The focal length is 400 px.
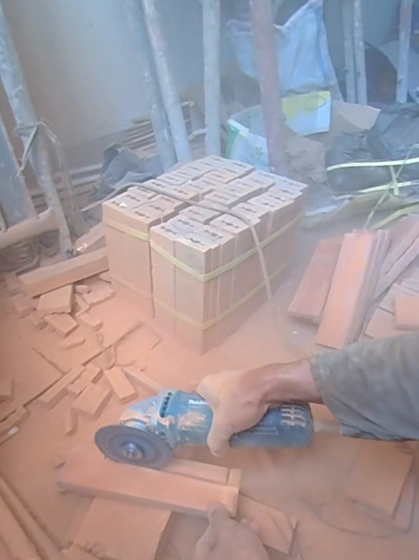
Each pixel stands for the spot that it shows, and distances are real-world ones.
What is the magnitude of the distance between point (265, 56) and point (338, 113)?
779 millimetres

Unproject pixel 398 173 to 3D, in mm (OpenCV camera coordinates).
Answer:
(559, -314, 1173)

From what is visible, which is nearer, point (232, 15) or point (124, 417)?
point (124, 417)

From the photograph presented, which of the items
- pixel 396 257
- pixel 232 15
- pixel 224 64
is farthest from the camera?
pixel 224 64

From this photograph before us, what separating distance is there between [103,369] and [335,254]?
536mm

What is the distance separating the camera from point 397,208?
1.120 m

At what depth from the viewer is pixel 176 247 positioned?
2.201 ft

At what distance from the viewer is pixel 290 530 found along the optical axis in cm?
51.4

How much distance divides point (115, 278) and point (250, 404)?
0.503 m

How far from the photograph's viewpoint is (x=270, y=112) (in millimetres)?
877

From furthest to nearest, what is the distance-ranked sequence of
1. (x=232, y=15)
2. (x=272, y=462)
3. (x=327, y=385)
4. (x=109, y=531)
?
(x=232, y=15)
(x=272, y=462)
(x=109, y=531)
(x=327, y=385)

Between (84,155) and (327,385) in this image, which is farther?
(84,155)

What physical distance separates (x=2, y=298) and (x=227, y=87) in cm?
113.5

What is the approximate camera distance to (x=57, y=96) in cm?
145.8

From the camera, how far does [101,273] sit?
3.015ft

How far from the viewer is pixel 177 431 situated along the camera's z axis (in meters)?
0.499

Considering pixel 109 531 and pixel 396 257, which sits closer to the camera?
pixel 109 531

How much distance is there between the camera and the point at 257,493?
555 millimetres

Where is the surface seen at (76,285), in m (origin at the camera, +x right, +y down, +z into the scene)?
(-0.301, 0.012, 0.897)

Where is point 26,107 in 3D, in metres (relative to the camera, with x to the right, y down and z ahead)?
(-0.353, -0.331, 0.764)

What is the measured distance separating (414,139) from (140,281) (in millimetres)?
956

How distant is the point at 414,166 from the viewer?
45.15 inches

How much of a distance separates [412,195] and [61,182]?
100.5cm
